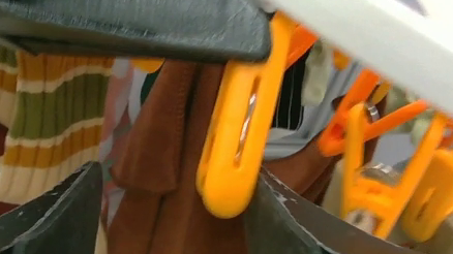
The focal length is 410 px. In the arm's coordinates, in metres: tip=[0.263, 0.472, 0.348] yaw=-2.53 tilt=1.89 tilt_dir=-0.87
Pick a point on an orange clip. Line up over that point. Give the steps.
Orange clip: pixel (231, 158)
Where the gripper would land: (171, 172)
Gap right in the image ≈ 0.009 m
Gap up in the image ≈ -0.025 m, ignoring height (the point only appears above the landing spot because of the viewpoint)
Image right, in the arm's axes = (cos(yaw), sin(yaw)) = (cos(-2.53), sin(-2.53)) = (-0.819, -0.574)
Image up, in the arm's axes = (-sin(yaw), cos(yaw)) = (0.574, -0.819)
Move = gap right × image right + gap up × image up = 0.009 × (-0.819, -0.574) + (-0.025) × (0.574, -0.819) = (-0.022, 0.015) m
New position = tip + move = (0.263, 0.472) + (-0.022, 0.015) = (0.241, 0.487) m
Length of the move = √((-0.022)² + 0.015²) = 0.027 m
Lined up before the move (within 0.02 m)? 0.027 ≥ 0.02, so no
